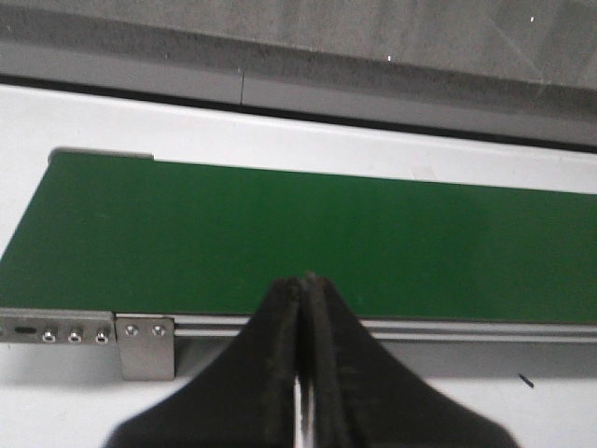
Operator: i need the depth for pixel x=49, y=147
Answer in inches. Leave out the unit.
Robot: 18.9
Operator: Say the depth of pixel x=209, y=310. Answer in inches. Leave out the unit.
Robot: 11.1
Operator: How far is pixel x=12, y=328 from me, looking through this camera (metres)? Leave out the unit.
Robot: 0.262
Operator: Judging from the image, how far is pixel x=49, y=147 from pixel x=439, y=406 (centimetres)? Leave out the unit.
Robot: 50.6
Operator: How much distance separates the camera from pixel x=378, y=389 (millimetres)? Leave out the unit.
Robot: 69
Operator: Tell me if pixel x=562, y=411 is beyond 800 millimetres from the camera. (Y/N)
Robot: N
